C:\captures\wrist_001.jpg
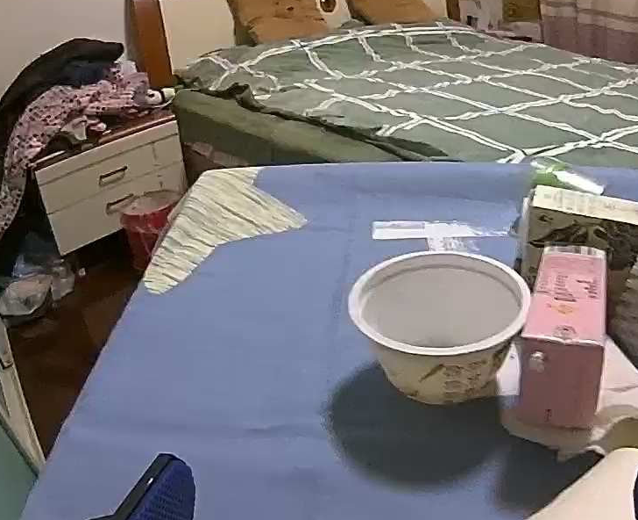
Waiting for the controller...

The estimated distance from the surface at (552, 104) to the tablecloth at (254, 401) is 1.518 m.
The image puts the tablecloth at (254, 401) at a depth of 0.298 m.
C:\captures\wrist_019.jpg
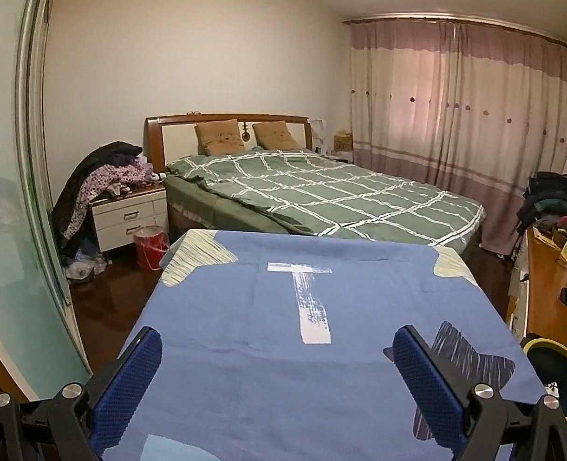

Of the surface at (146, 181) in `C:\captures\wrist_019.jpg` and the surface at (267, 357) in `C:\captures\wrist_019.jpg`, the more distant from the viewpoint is the surface at (146, 181) in `C:\captures\wrist_019.jpg`.
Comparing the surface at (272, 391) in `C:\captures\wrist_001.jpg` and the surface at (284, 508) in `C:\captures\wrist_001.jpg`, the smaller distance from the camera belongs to the surface at (284, 508) in `C:\captures\wrist_001.jpg`.
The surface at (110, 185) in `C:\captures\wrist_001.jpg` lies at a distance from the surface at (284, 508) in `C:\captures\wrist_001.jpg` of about 1.895 m.
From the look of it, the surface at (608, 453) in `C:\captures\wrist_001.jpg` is 0.193 m from the camera.
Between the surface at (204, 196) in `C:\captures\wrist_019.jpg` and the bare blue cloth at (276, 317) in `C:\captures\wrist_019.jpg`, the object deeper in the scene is the surface at (204, 196) in `C:\captures\wrist_019.jpg`.
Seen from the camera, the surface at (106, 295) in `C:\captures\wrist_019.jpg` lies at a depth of 1.535 m.
